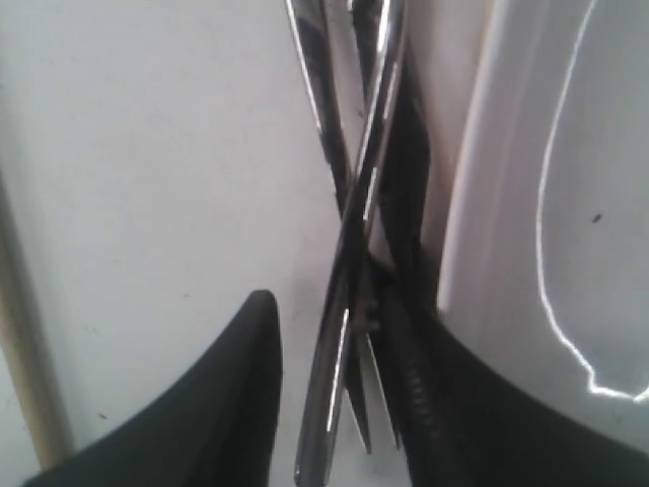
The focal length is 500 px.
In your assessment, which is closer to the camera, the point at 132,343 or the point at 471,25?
the point at 471,25

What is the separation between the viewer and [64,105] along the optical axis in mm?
130

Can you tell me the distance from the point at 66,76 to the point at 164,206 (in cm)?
4.0

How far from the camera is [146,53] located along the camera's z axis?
0.412 ft

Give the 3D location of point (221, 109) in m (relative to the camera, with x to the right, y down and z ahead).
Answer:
(-0.026, -0.029, 0.128)

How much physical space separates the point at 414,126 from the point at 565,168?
37 millimetres

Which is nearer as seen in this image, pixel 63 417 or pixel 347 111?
pixel 347 111

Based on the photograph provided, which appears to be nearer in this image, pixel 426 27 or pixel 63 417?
pixel 426 27

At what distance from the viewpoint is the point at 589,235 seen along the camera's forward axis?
0.405 ft

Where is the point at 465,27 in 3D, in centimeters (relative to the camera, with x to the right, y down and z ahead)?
(3.2, -4.4, 11.3)

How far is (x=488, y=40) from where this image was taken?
0.372 feet

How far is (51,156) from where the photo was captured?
13.4 cm

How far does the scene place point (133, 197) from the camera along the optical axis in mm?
136

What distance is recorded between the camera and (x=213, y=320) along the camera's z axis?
14.4cm

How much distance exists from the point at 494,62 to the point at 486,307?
2.40 inches

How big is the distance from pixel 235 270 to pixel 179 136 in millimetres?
39

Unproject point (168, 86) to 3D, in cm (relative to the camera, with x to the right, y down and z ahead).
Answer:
(-3.9, -3.5, 12.7)

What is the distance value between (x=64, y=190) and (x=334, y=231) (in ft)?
0.243

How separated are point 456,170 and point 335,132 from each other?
0.031 meters

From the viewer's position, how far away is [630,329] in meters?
0.128

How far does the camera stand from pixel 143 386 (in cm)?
15.2
